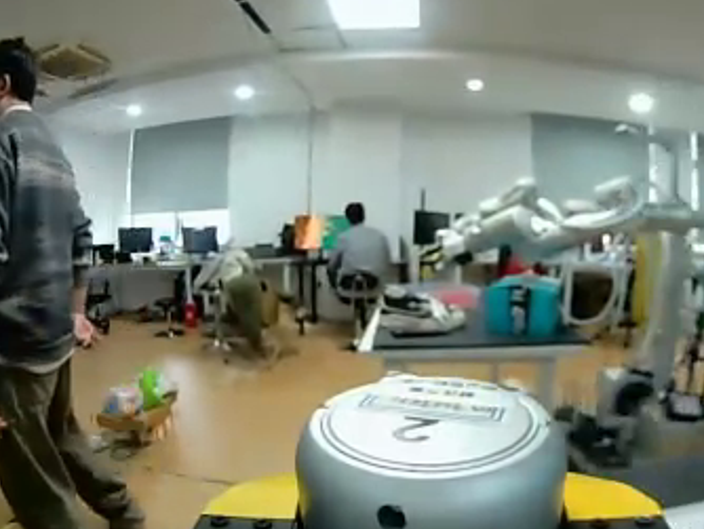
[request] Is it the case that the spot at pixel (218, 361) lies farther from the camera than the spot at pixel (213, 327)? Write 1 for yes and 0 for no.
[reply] 0
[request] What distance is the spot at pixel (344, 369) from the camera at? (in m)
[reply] 3.38 m.
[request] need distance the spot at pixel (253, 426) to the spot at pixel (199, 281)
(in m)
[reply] 2.02 m.
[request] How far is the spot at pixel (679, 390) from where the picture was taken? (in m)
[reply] 1.68 m.
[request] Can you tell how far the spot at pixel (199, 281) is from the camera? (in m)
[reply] 4.07 m.
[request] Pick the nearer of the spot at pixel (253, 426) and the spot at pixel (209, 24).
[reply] The spot at pixel (253, 426).
